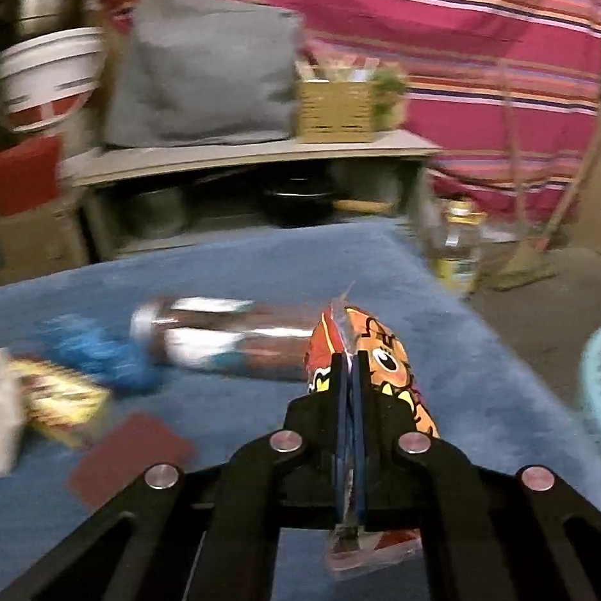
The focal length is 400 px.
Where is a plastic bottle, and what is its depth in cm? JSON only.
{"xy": [221, 341], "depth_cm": 27.7}
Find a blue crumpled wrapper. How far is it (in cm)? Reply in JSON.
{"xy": [99, 354], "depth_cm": 24.3}
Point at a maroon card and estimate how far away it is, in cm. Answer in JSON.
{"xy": [131, 459], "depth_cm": 20.7}
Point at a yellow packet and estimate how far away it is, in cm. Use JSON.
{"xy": [61, 405], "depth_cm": 22.8}
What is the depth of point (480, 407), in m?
0.268
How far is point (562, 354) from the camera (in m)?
1.040
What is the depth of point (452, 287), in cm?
118.6
